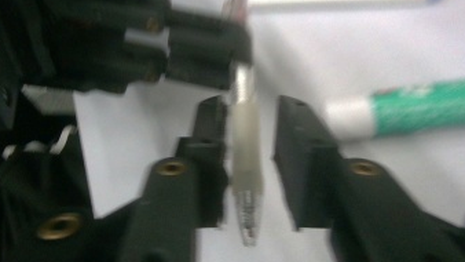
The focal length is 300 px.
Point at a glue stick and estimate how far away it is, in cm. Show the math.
Location: (406, 109)
Endpoints: (416, 85), (422, 130)
Apparent size = √((422 - 416)² + (130 - 85)²) = 45 px
True size ≈ 2.4 cm
Distance from the camera = focal length × true size / apparent size = 300 × 2.4 / 45 = 16.0 cm
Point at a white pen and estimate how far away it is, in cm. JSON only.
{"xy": [244, 117], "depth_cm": 9.2}
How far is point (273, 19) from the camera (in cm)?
24.6
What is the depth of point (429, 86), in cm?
15.9
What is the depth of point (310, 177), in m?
0.072
